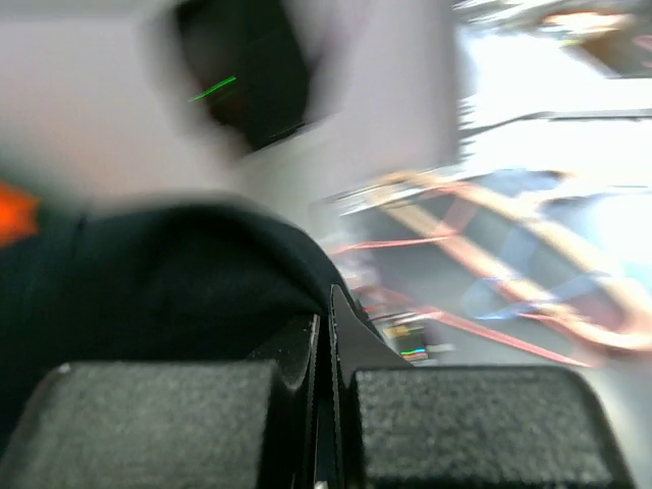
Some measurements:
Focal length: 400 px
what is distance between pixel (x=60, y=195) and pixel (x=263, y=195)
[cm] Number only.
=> 49.3
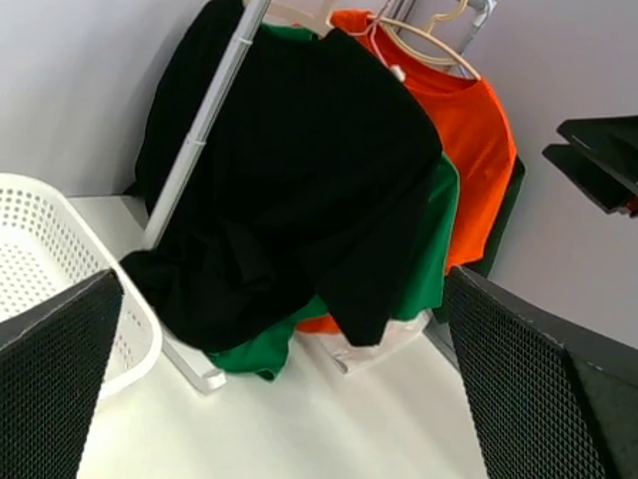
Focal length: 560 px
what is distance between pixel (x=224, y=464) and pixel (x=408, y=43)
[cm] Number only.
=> 77.3
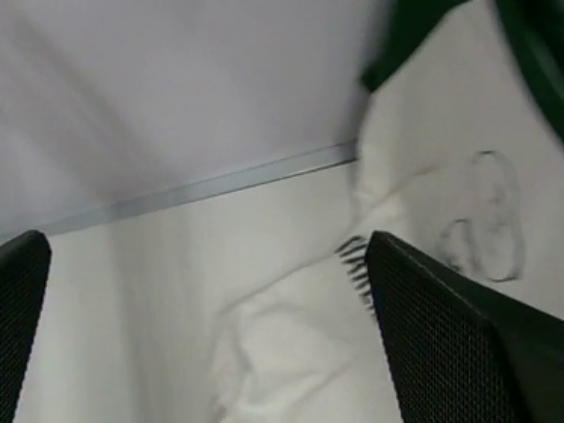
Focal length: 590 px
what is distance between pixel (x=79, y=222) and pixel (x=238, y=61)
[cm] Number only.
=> 27.2
